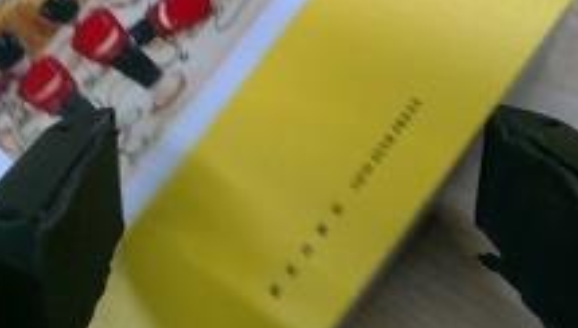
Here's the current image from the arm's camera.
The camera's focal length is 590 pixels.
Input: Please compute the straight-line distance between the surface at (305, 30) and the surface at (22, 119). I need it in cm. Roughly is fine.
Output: approx 6 cm
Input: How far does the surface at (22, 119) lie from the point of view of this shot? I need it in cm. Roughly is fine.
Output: I'd estimate 12 cm.
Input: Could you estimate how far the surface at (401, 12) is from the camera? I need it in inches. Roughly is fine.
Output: The depth is 4 in.
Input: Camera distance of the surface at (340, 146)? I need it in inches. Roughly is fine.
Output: Roughly 4 in.
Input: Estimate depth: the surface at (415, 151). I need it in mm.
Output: Roughly 95 mm from the viewpoint.
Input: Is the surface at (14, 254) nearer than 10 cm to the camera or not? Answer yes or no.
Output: yes
